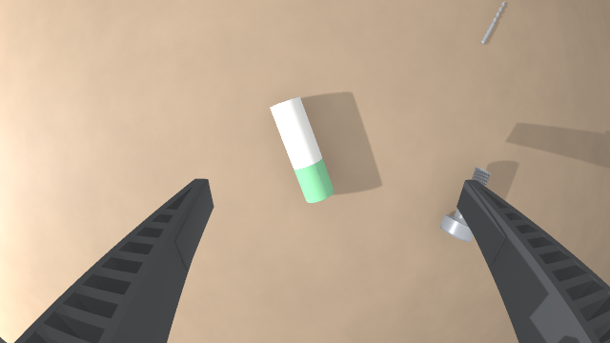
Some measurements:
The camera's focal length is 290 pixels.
From the look of it, the drill bit is 20 cm from the camera.
Seen from the wrist camera, the bolt is offset from the fingertips by 11 cm to the right.
In the wrist camera view, aligning the jaws with the drill bit takes a move of 15 cm to the right and 8 cm up.
For the TCP to aim directly at the surface at x=489, y=331, the required in-plane correction is 22 cm to the right and 25 cm down.
In the left-right direction, the surface at x=252, y=196 is displaced from the claw by 5 cm to the left.
In the photo, the battery is found to the left of the gripper.
The z-distance from the camera to the battery is 19 cm.
In the left-right direction, the surface at x=241, y=126 is displaced from the claw by 6 cm to the left.
